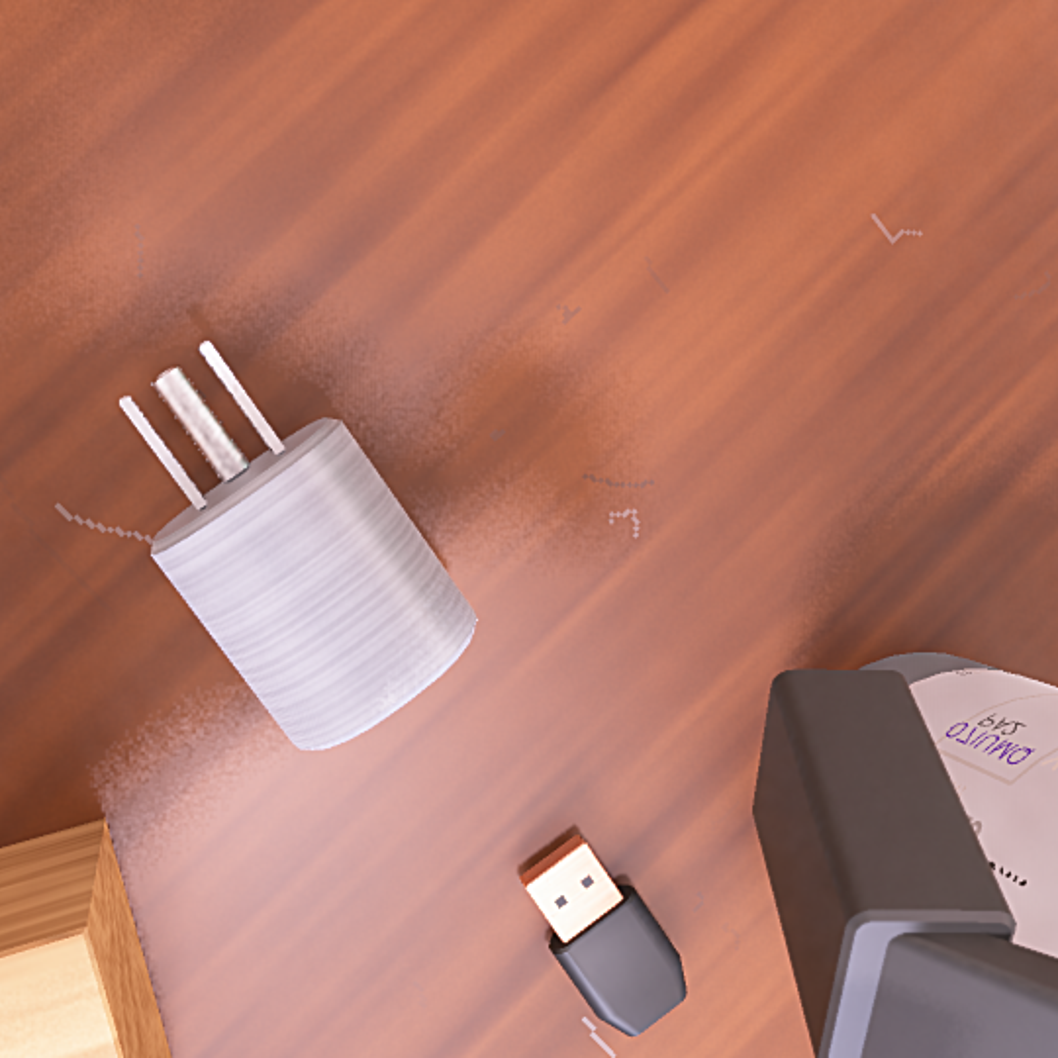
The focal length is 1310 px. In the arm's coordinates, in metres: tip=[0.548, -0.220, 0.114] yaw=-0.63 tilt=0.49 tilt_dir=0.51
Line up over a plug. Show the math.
Plug: at (304, 569)
Going straight down, the gripper lands at: (292, 622)
Offset right in the picture ~ 0.001 m
Offset up in the picture ~ 0.007 m
Picture right, in the arm's axes = (cos(yaw), sin(yaw)) = (cos(-0.63), sin(-0.63)) = (0.808, -0.589)
Picture up, in the arm's axes = (-sin(yaw), cos(yaw)) = (0.589, 0.808)
Move = offset right * picture right + offset up * picture up = 0.001 * (0.808, -0.589) + 0.007 * (0.589, 0.808) = (0.005, 0.005) m
New position = tip + move = (0.548, -0.220) + (0.005, 0.005) = (0.553, -0.215) m
Length of the move = sqrt(0.005**2 + 0.005**2) = 0.007 m
Lined up to begin with (within 0.02 m)? 0.007 < 0.02, so yes
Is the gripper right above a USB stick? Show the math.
USB stick: at (606, 939)
Going straight down, the gripper lands at: (292, 622)
Offset right in the picture ~ 0.052 m
Offset up in the picture ~ -0.058 m
Picture right, in the arm's axes = (cos(yaw), sin(yaw)) = (cos(-0.63), sin(-0.63)) = (0.808, -0.589)
Picture up, in the arm's axes = (-sin(yaw), cos(yaw)) = (0.589, 0.808)
Move = offset right * picture right + offset up * picture up = 0.052 * (0.808, -0.589) + (-0.058) * (0.589, 0.808) = (0.008, -0.077) m
New position = tip + move = (0.548, -0.220) + (0.008, -0.077) = (0.556, -0.297) m
Length of the move = sqrt(0.008**2 + (-0.077)**2) = 0.077 m
Lined up (within 0.02 m)? 0.077 >= 0.02, so no
